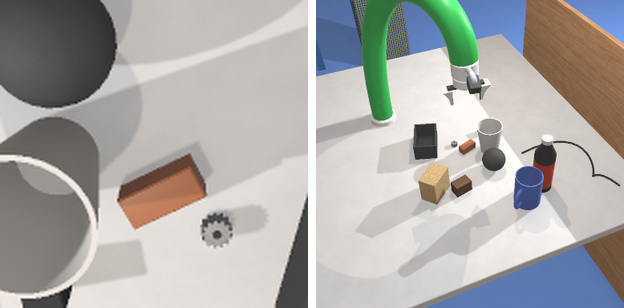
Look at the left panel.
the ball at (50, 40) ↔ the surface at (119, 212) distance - 148 mm
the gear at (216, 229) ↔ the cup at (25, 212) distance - 123 mm
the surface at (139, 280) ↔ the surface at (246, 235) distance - 84 mm
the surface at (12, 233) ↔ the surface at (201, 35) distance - 163 mm
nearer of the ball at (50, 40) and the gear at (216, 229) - The ball
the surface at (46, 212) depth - 365 mm
